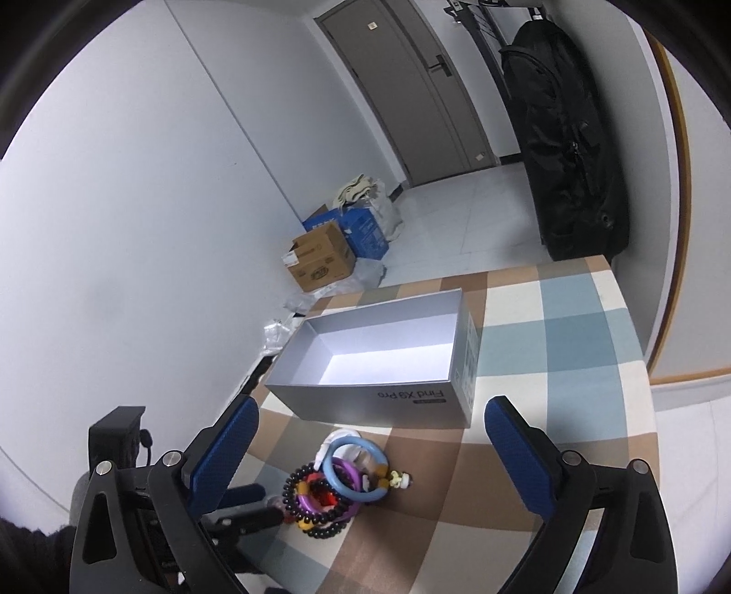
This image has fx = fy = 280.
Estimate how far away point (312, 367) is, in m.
0.309
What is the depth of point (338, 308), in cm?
42.8
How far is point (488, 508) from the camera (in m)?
0.138
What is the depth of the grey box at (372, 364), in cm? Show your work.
True span ~ 11.3 cm
Endpoints: (372, 304), (372, 426)
Span in the image = 426 - 304 = 122 px
Distance = focal length * true span / span in the image = 280 * 11.3 / 122 = 25.9 cm
